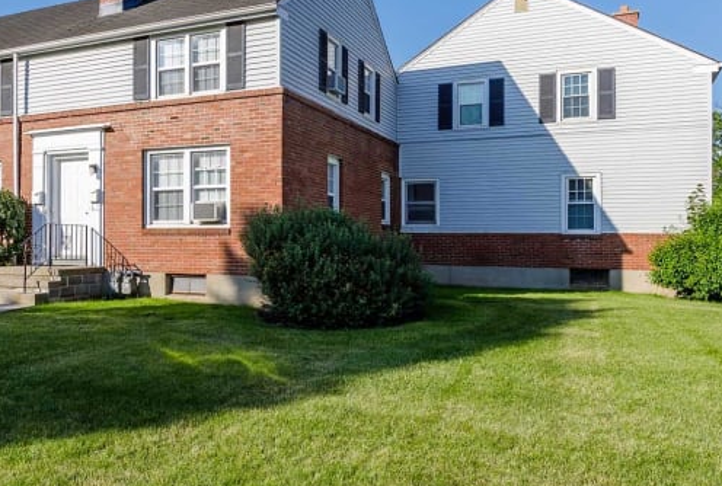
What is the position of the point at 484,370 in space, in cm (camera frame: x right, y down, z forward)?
(108, 118, 627)

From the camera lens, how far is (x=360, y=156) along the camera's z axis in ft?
52.0

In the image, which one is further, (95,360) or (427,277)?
(427,277)

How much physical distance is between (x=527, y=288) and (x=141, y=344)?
41.7ft

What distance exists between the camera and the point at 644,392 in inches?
228

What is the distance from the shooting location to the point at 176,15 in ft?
40.3

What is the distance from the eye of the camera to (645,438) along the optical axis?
15.0ft

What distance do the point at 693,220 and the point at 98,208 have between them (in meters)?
13.4

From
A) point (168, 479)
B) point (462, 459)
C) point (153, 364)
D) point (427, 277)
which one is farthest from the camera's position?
point (427, 277)

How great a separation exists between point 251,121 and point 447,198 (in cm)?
829

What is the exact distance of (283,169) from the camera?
38.2 feet

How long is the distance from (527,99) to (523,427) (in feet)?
49.0

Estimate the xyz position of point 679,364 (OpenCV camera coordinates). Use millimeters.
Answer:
(3054, 1189, 7005)

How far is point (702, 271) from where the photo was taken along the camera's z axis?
1500 centimetres

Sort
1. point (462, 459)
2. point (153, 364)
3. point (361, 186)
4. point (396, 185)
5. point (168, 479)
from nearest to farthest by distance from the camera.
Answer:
point (168, 479) < point (462, 459) < point (153, 364) < point (361, 186) < point (396, 185)

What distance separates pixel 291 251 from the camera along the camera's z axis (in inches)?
350

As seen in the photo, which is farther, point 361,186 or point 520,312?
point 361,186

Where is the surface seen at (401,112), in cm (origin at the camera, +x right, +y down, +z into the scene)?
(103, -385, 1900)

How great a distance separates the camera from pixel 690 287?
50.0 ft

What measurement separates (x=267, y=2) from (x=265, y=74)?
4.38 feet

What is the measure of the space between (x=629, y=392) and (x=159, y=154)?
9564mm

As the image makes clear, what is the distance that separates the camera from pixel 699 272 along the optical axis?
15044 mm

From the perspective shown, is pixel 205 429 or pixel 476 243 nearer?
pixel 205 429
